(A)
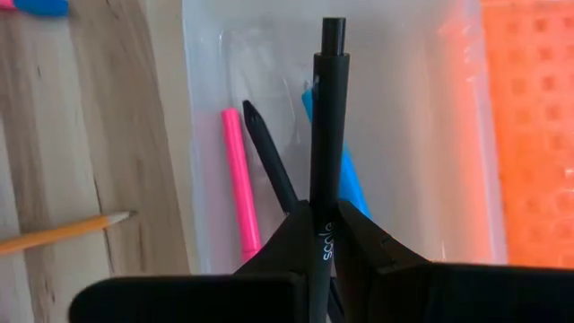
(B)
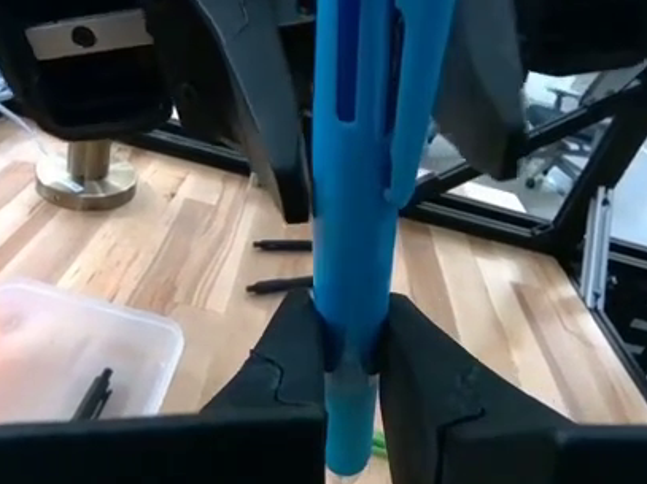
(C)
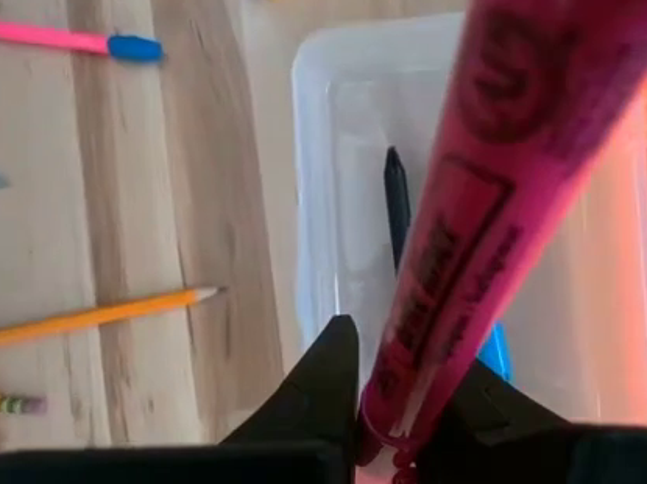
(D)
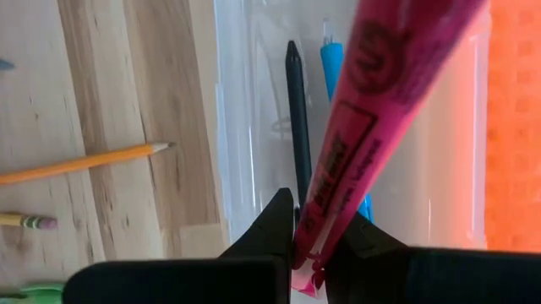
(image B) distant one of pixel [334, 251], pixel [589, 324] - Pixel [589, 324]
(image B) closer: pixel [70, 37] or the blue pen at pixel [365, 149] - The blue pen at pixel [365, 149]
